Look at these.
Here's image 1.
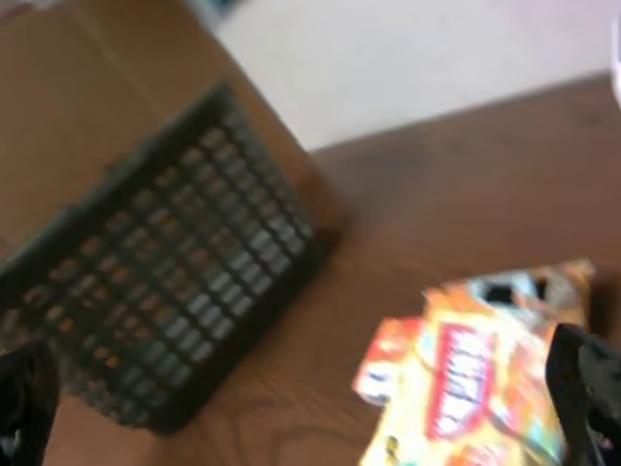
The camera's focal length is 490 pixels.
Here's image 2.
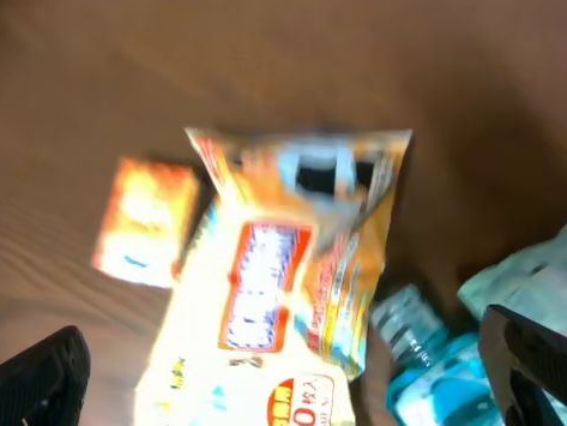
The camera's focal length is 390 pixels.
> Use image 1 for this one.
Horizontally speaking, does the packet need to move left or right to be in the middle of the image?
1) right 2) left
2
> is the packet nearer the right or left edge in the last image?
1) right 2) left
2
